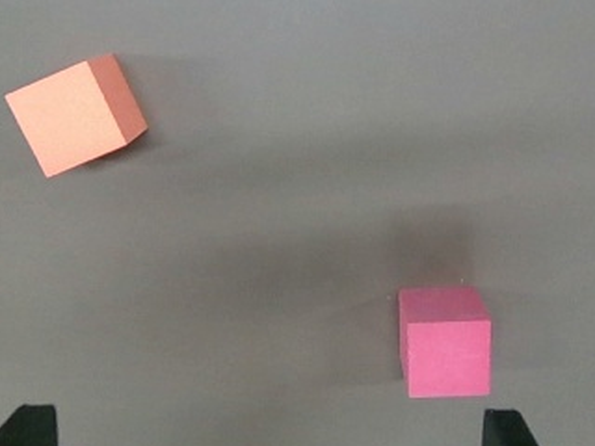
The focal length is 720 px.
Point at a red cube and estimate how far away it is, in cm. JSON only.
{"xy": [445, 342], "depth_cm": 50.2}
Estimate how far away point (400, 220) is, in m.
0.55
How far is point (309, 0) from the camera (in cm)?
50.7
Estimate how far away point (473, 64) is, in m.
0.52
